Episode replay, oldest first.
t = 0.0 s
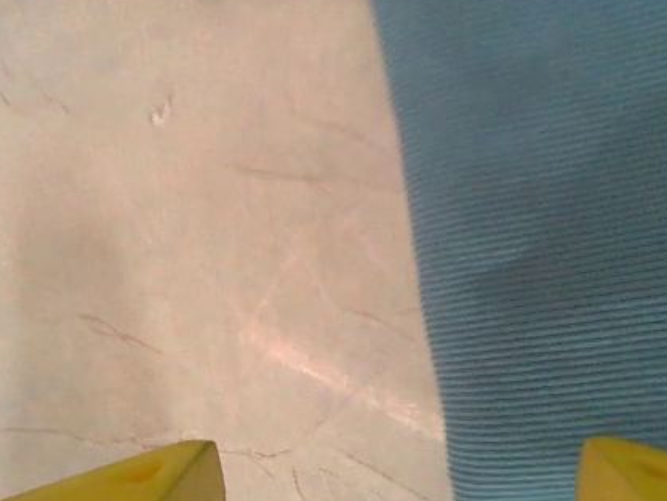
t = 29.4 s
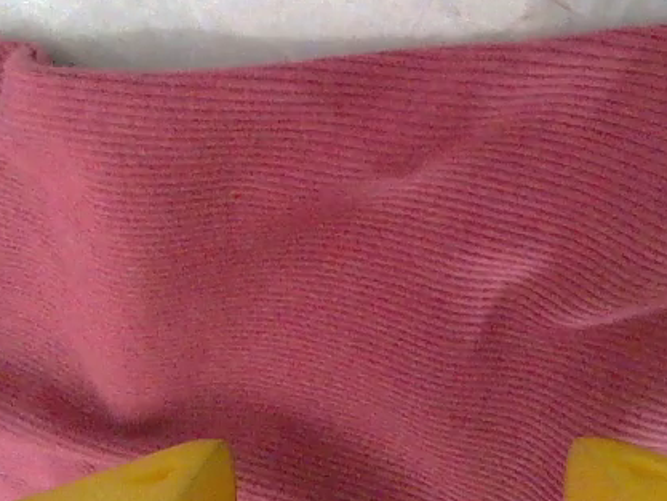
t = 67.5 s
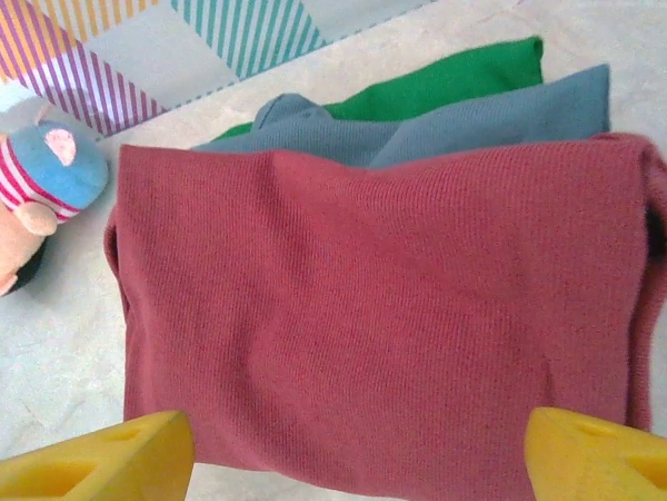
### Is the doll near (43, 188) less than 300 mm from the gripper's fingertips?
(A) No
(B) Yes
A

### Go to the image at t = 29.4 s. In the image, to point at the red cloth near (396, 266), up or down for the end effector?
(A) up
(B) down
A

